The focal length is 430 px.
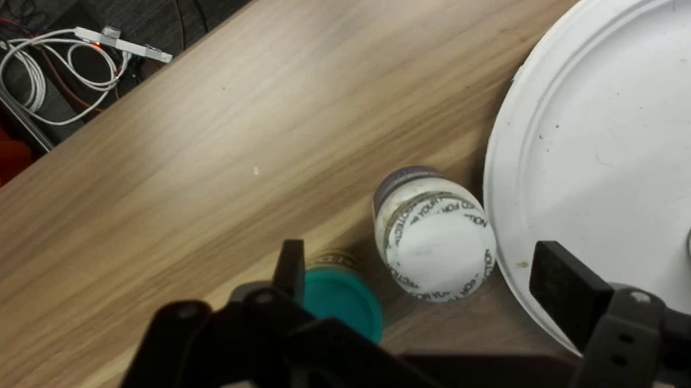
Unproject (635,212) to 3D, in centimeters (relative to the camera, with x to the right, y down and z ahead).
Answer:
(15.4, 1.0, 23.0)

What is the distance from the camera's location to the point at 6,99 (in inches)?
49.19

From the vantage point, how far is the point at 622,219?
0.231 m

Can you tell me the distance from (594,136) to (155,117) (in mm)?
234

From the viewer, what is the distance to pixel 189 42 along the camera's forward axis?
1248 millimetres

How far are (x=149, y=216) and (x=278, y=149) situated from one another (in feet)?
0.281

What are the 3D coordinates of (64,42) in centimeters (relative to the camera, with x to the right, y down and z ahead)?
(-83.6, -45.2, 126.3)

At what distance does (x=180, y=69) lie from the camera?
23.0 centimetres

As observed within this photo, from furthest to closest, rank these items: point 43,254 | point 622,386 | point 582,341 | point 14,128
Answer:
point 14,128
point 43,254
point 582,341
point 622,386

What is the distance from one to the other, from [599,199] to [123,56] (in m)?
1.362

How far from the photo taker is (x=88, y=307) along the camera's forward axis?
0.842ft

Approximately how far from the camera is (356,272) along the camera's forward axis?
0.200 meters

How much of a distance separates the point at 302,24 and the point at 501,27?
10.1 centimetres

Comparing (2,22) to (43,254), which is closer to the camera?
(43,254)

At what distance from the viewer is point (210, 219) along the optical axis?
24.3 centimetres

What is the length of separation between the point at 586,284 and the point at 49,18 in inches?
62.38

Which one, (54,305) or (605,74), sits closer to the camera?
(605,74)

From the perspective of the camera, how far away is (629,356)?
0.285 ft

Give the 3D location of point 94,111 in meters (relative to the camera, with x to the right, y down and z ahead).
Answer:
(-0.765, -0.253, 1.291)

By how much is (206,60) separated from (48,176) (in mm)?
116

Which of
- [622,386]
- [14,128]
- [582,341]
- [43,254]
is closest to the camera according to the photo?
[622,386]

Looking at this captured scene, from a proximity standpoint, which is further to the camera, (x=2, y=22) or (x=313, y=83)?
(x=2, y=22)

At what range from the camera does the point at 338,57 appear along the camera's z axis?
22.4 cm
